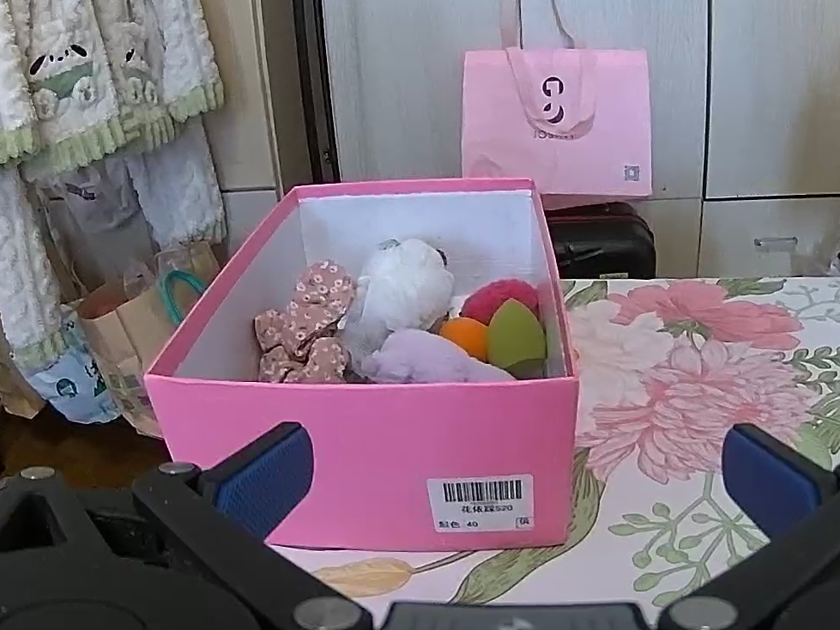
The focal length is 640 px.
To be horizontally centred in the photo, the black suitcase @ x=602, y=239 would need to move left.
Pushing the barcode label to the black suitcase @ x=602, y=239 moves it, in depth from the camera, farther
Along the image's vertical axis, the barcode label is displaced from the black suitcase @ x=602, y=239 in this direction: down.
